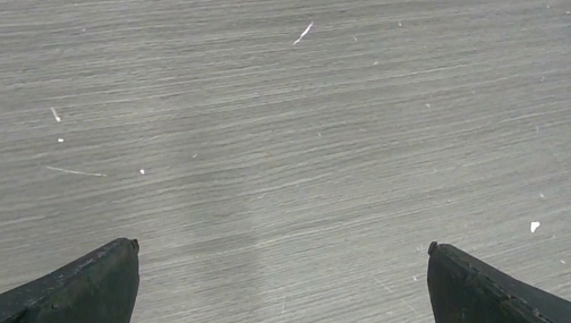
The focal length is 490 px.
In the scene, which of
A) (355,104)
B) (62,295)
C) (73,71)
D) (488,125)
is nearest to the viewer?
(62,295)

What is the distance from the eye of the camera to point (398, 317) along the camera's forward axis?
0.348 meters

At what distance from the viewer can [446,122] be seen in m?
0.392

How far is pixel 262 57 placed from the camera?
1.205 feet

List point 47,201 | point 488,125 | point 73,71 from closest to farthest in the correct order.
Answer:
point 47,201 → point 73,71 → point 488,125

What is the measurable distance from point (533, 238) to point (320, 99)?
206 mm

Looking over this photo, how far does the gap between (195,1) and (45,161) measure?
15.4cm

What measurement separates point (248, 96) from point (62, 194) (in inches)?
5.58

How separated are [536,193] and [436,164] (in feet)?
0.305

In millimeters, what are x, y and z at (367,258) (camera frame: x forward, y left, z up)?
(352, -60, -71)

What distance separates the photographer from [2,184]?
12.10 inches

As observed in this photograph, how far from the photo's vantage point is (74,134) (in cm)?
32.4

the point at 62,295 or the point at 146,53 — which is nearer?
the point at 62,295

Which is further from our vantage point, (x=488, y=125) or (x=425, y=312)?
(x=488, y=125)

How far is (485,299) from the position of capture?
4.03 inches

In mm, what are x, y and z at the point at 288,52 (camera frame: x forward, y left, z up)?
(373, -2, 81)

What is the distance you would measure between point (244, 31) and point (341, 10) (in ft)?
0.267

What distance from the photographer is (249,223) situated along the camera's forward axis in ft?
1.109

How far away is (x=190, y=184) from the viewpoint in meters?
0.335

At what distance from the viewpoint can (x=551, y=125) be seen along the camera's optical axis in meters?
0.416

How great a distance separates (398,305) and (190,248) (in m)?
0.154

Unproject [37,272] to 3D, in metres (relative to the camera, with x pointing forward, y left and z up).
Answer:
(0.301, 0.154, -0.069)

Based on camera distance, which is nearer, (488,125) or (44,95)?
(44,95)
